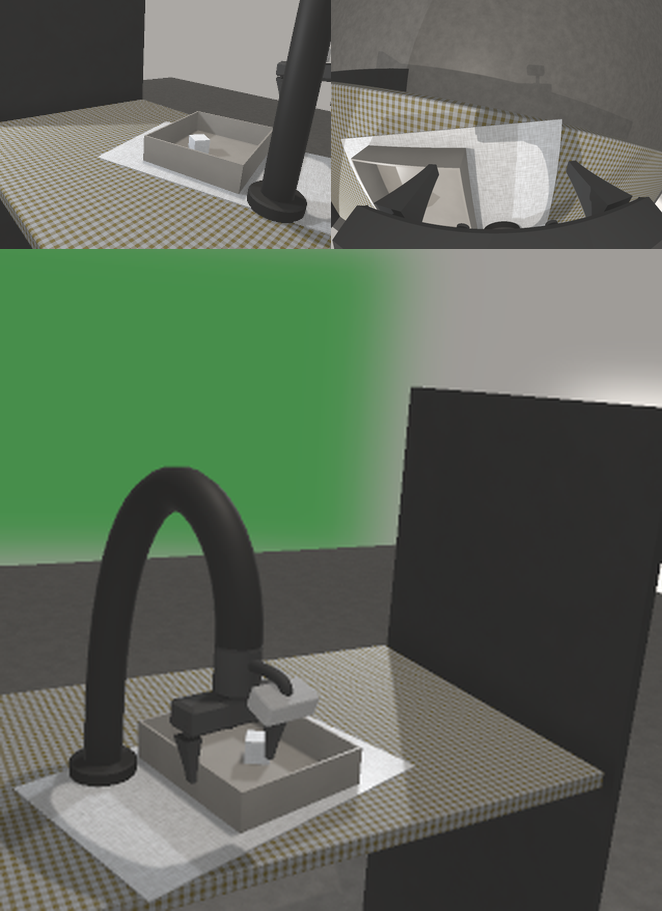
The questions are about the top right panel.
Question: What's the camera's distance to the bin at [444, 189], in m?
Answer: 0.255 m.

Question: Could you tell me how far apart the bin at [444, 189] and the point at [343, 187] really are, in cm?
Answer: 38.7 cm.

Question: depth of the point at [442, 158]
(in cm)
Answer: 20.1 cm.

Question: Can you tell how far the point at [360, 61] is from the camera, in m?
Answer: 0.860 m.

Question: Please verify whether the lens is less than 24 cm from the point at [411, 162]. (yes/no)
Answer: Yes.

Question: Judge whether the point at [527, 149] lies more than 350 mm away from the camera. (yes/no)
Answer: No.

